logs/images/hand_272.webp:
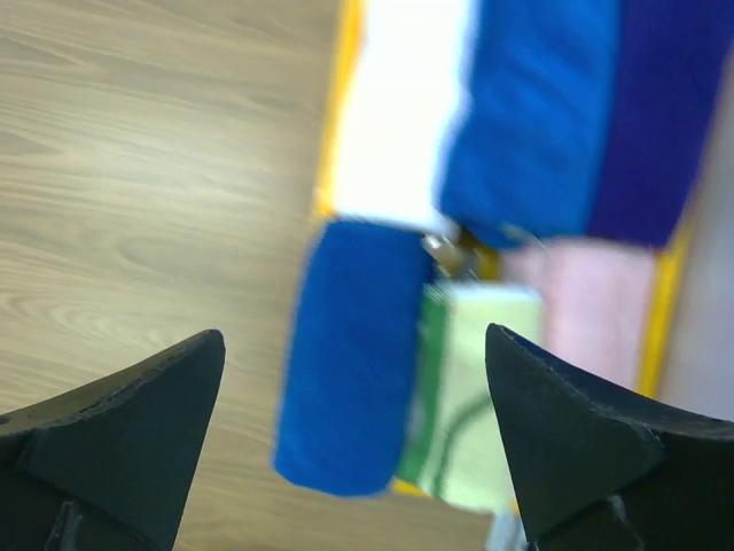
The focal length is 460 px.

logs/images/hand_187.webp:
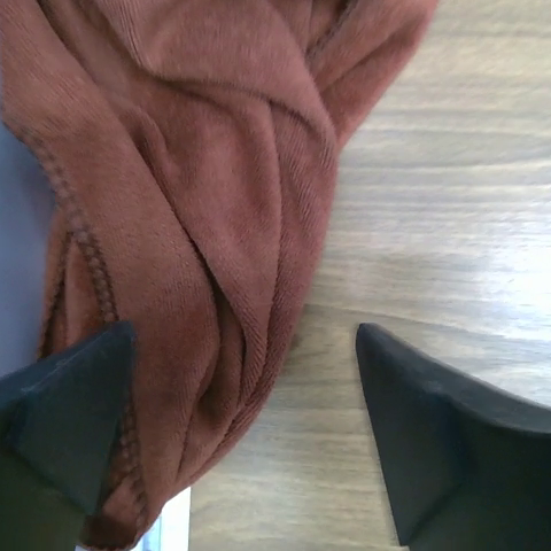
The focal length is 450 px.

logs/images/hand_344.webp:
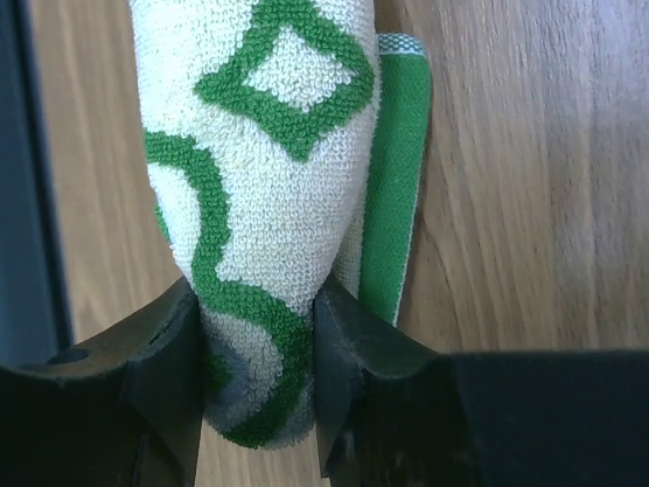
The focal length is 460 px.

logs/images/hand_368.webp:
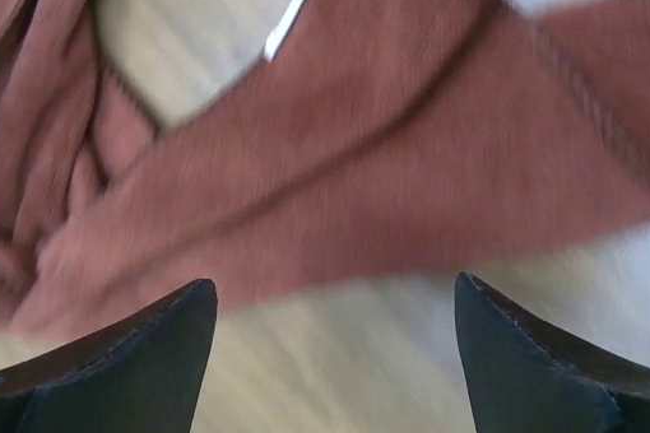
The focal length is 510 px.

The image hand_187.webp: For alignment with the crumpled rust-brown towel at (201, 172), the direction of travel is left.
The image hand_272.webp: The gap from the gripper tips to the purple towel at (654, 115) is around 24 centimeters.
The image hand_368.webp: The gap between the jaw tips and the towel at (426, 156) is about 5 centimeters.
